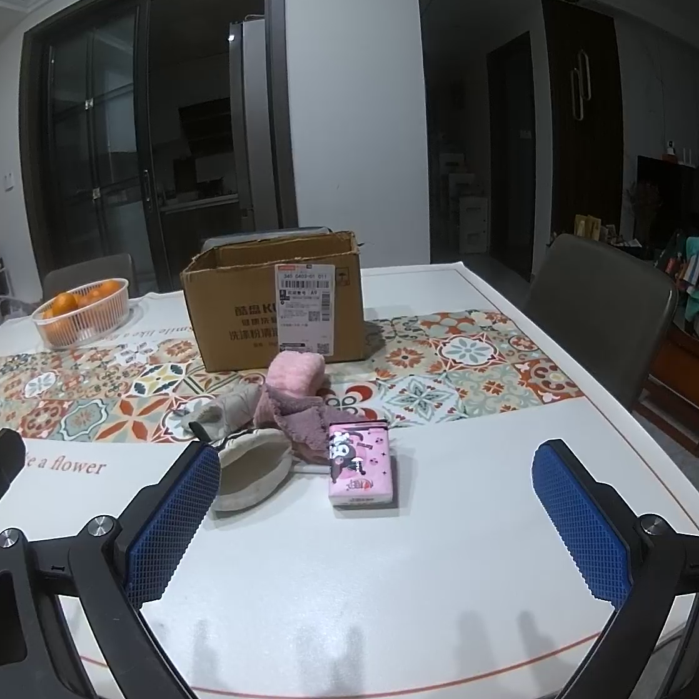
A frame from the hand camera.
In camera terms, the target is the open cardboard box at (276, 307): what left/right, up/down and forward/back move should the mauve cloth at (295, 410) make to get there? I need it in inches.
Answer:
left: 1.8 inches, up: 4.2 inches and forward: 4.2 inches
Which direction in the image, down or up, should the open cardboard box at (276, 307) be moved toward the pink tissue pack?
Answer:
down
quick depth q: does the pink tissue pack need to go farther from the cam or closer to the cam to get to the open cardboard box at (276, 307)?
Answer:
farther
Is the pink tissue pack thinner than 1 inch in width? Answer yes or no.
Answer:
no
